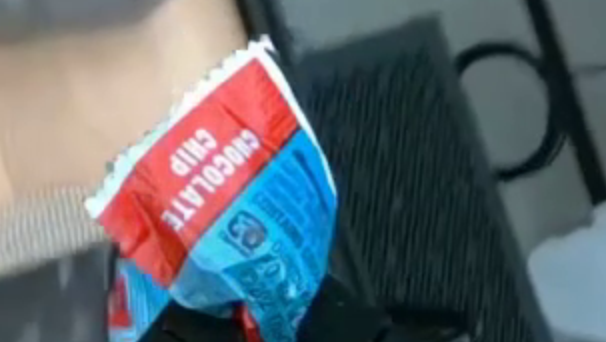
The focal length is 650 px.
Operator: The spot at pixel (465, 109) is it farther from camera than the spot at pixel (157, 245)? Yes or no?
Robot: yes
Operator: The spot at pixel (477, 41) is it farther from camera than the red-and-blue granola bar located at (227, 211)? Yes or no?
Robot: yes
Operator: The spot at pixel (575, 33) is it farther from camera than the spot at pixel (413, 255)? Yes or no?
Robot: yes
Operator: The spot at pixel (441, 161) is it farther from camera than the spot at pixel (173, 99)? Yes or no?
Robot: yes
